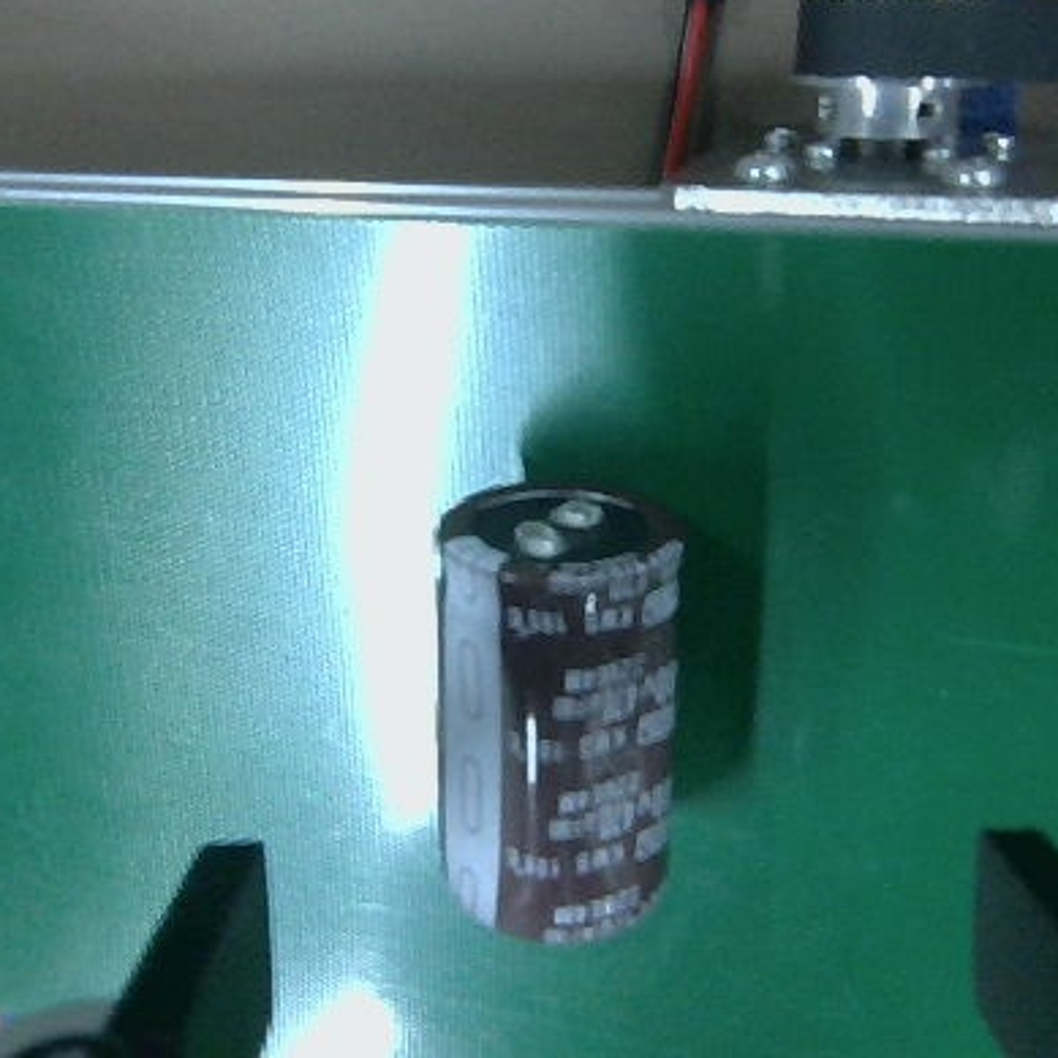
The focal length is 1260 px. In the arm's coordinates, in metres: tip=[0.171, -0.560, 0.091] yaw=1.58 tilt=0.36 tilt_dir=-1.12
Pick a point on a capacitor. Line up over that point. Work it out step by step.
Capacitor: at (558, 575)
Where the gripper would land: (615, 869)
Offset right in the image ≈ -0.004 m
Offset up in the image ≈ 0.043 m
Image right, in the arm's axes = (cos(yaw), sin(yaw)) = (cos(1.58), sin(1.58)) = (-0.009, 1.000)
Image up, in the arm's axes = (-sin(yaw), cos(yaw)) = (-1.000, -0.009)
Move = offset right × image right + offset up × image up = -0.004 × (-0.009, 1.000) + 0.043 × (-1.000, -0.009) = (-0.043, -0.004) m
Goal = tip + move = (0.171, -0.560) + (-0.043, -0.004) = (0.128, -0.564) m
Distance to move = √((-0.043)² + (-0.004)²) = 0.043 m
Already lined up (within 0.02 m)? 0.043 ≥ 0.02, so no
